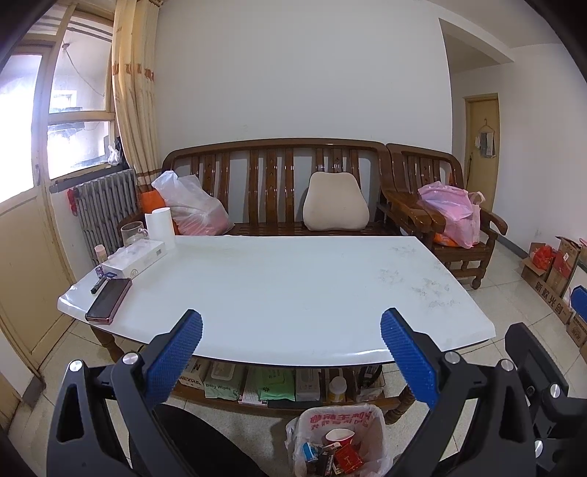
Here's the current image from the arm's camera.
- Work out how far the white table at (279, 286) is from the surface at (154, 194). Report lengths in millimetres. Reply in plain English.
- Measured in 3D, the distance from the white table at (279, 286) to the surface at (154, 194) is 983 millimetres.
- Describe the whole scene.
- A room with pale walls and a tiled floor has a large white-topped table in the middle, with dark wooden slatted seating behind it. There is a window with a patterned curtain on the left and cardboard boxes on the floor at the right. Parts of the black and blue grippers show along the lower edge of the view.
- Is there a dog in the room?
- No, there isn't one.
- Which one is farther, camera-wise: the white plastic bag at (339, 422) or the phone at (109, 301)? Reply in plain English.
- Checking the white plastic bag at (339, 422) against the phone at (109, 301), the farther from the camera turns out to be the white plastic bag.
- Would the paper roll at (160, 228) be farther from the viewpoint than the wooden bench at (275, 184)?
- No
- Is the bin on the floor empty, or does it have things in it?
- The bin has things in it.
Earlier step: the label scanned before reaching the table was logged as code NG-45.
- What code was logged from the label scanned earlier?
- The logged code was NG-45.
